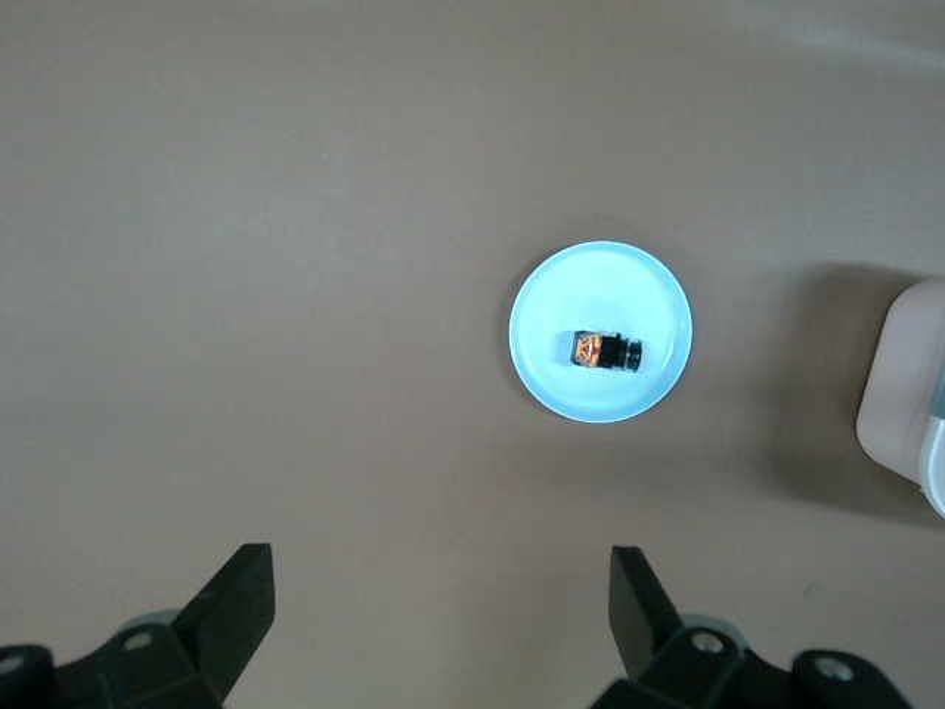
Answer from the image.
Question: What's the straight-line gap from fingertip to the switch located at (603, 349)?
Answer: 17.0in

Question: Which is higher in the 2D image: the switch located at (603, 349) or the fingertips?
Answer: the switch located at (603, 349)

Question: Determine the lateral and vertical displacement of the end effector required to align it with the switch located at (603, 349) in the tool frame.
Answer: right: 5.3in, then up: 1.5in

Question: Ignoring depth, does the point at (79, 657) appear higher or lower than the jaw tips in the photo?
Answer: lower

